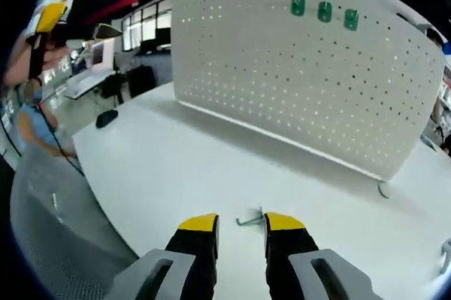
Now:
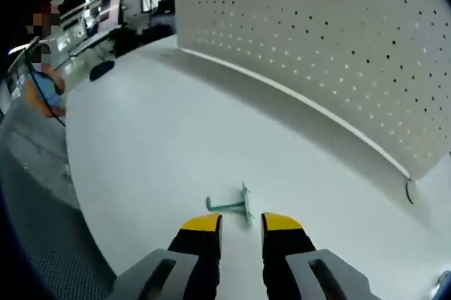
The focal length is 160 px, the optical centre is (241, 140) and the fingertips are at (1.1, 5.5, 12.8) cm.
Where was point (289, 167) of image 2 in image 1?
[283, 191]
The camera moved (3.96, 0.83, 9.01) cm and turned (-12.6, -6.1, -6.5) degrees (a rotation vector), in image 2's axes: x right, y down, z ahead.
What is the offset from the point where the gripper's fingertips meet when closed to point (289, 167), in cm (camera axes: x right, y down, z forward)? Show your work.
Match in image 1: (283, 191)
Lens distortion: small
With the camera's turn undone = (283, 191) rotated by (12.6, 6.1, 6.5) degrees = (295, 160)
Parallax in y = 160 - 167 = -7 px, too small to triangulate
Estimated depth: about 18.6 cm
Right of the camera: about 5.9 cm
Down from the camera: about 3.3 cm
Offset = (right, down, depth) - fingertips = (5.9, 3.3, 18.6) - (1.1, 5.5, 12.8) = (4.8, -2.2, 5.8) cm
Would the fingertips close on that exact spot? no
